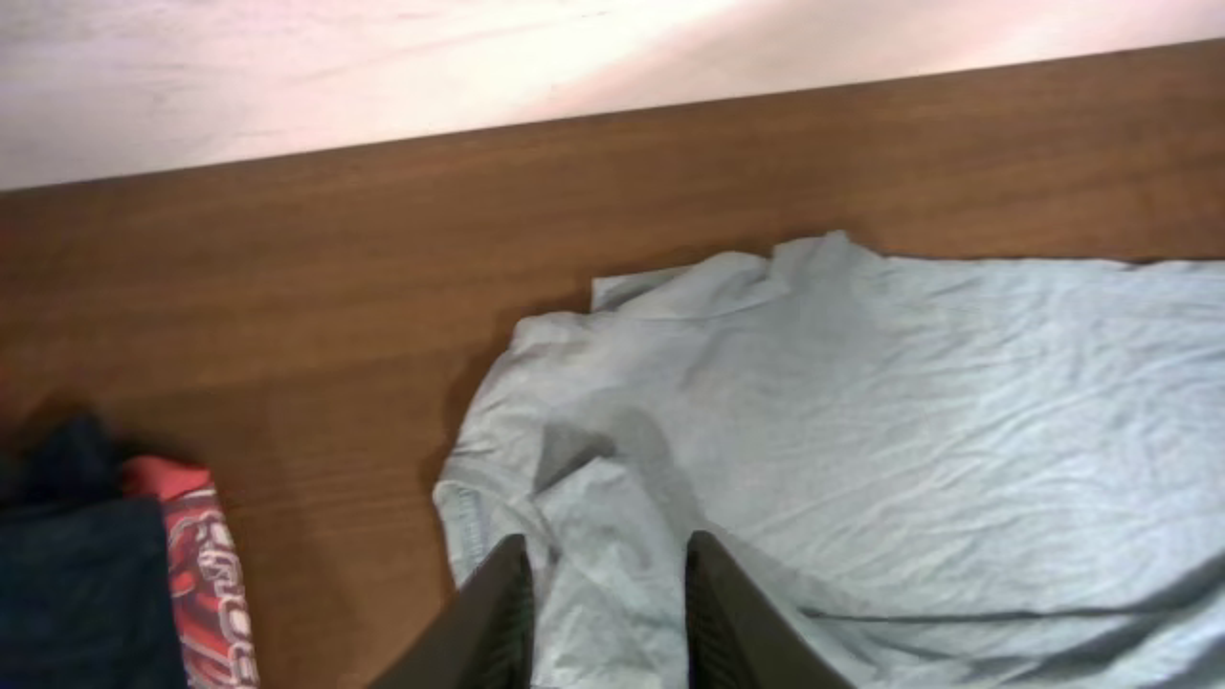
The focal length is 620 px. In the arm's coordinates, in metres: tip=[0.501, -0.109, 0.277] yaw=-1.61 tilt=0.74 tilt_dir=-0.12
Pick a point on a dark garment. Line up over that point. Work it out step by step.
Dark garment: pixel (87, 619)
Spot straight below the gripper: (574, 536)
Offset right in the image ≈ -0.219 m
Offset up in the image ≈ -0.038 m
Image right, in the arm's axes = (cos(yaw), sin(yaw)) = (cos(-1.61), sin(-1.61)) = (-0.039, -0.999)
Image up, in the arm's axes = (-sin(yaw), cos(yaw)) = (0.999, -0.039)
Move = offset right * image right + offset up * image up = -0.219 * (-0.039, -0.999) + (-0.038) * (0.999, -0.039) = (-0.029, 0.220) m
New position = tip + move = (0.501, -0.109) + (-0.029, 0.220) = (0.472, 0.111) m
Length of the move = sqrt((-0.029)^2 + 0.220^2) = 0.222 m
Lined up before the move (within 0.02 m)? 0.222 >= 0.02, so no
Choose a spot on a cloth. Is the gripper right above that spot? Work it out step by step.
Cloth: pixel (929, 427)
Spot straight below the gripper: (574, 536)
Offset right in the image ≈ 0.227 m
Offset up in the image ≈ 0.070 m
Image right, in the arm's axes = (cos(yaw), sin(yaw)) = (cos(-1.61), sin(-1.61)) = (-0.039, -0.999)
Image up, in the arm's axes = (-sin(yaw), cos(yaw)) = (0.999, -0.039)
Move = offset right * image right + offset up * image up = 0.227 * (-0.039, -0.999) + 0.070 * (0.999, -0.039) = (0.061, -0.230) m
New position = tip + move = (0.501, -0.109) + (0.061, -0.230) = (0.562, -0.339) m
Length of the move = sqrt(0.061^2 + (-0.230)^2) = 0.238 m
Lined up (within 0.02 m)? 0.238 >= 0.02, so no
